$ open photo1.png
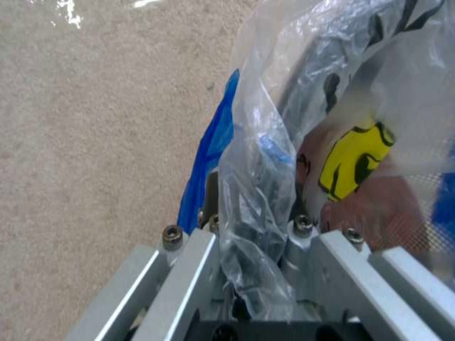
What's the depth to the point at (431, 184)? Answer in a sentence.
The point at (431, 184) is at a depth of 7.0 inches.

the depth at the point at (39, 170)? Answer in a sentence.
The depth at the point at (39, 170) is 11.0 inches.

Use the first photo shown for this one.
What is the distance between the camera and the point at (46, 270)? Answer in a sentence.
The distance from the camera to the point at (46, 270) is 10.7 inches.

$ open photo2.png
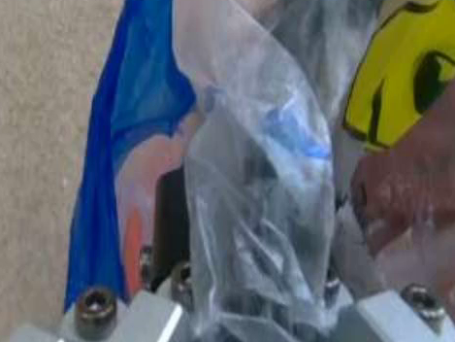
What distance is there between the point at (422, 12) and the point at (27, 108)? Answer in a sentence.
Measured point to point, the point at (422, 12) and the point at (27, 108) are 11.8 inches apart.

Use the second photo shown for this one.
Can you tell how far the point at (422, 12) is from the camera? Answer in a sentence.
The distance from the camera to the point at (422, 12) is 5.7 inches.

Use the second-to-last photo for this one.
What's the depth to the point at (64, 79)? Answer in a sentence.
The distance from the camera to the point at (64, 79) is 11.6 inches.

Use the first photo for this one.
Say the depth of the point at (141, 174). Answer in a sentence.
The camera's distance to the point at (141, 174) comes out to 11.9 inches.

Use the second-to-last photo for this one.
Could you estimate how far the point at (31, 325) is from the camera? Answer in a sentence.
Measured from the camera, the point at (31, 325) is 10.3 inches away.

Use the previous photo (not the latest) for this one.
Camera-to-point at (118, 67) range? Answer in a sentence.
The camera sees the point at (118, 67) at a depth of 12.3 inches.

